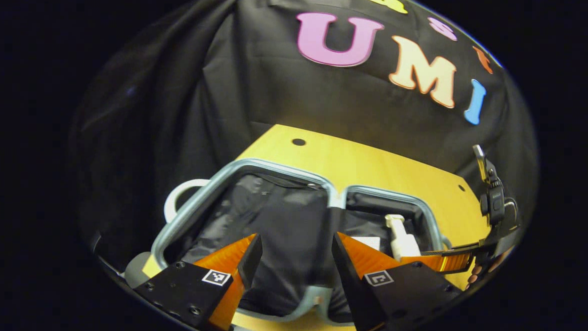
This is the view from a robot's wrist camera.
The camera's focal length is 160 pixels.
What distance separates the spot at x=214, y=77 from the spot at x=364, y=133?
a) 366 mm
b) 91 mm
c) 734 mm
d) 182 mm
c
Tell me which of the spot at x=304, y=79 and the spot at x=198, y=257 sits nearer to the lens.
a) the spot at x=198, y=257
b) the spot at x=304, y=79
a
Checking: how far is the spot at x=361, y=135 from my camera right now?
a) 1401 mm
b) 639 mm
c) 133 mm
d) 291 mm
b
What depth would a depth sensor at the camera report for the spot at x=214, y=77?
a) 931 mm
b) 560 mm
b
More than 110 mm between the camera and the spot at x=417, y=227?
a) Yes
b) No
a
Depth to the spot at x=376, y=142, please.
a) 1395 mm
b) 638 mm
b
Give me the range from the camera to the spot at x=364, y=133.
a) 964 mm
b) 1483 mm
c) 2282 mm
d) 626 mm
d
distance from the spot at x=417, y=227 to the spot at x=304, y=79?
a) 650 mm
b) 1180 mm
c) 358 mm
a
